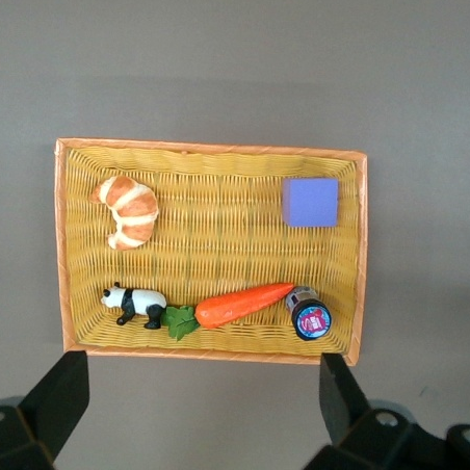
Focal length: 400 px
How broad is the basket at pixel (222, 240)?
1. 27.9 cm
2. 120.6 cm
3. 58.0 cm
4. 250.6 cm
1
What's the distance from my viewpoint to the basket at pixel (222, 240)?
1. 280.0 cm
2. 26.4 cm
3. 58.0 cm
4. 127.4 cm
3
